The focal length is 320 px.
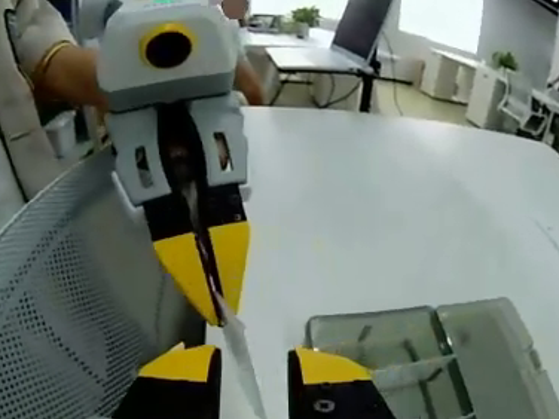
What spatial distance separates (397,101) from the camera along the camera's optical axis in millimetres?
3631

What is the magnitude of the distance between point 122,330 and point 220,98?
0.637ft

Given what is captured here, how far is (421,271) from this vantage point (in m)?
0.344

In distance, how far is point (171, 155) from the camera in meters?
0.176

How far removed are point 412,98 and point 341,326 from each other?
14.345 feet

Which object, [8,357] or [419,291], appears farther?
[419,291]

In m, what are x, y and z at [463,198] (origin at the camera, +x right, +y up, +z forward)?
(0.324, 0.019, 0.487)

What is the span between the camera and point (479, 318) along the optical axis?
254 mm

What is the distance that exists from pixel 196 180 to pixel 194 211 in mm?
18

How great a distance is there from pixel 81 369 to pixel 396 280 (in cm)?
31.7

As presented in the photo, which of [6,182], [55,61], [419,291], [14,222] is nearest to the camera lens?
[14,222]

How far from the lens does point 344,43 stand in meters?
0.925

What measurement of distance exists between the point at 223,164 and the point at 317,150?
432 mm

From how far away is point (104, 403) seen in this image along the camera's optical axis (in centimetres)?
17.6

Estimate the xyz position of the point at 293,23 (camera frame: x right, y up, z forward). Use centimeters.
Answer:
(17.7, 192.3, 284.3)

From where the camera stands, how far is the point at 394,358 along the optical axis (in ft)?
0.817

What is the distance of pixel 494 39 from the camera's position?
12.744ft

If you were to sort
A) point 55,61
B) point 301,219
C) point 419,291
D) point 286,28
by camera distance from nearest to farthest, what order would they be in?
1. point 55,61
2. point 419,291
3. point 301,219
4. point 286,28

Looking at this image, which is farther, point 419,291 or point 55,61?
point 419,291

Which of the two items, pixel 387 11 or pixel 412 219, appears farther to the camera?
pixel 387 11

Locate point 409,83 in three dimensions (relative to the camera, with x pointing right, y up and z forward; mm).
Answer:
(2160, 2038, 4558)

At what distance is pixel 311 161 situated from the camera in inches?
21.40

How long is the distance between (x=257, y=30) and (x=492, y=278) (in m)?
3.385
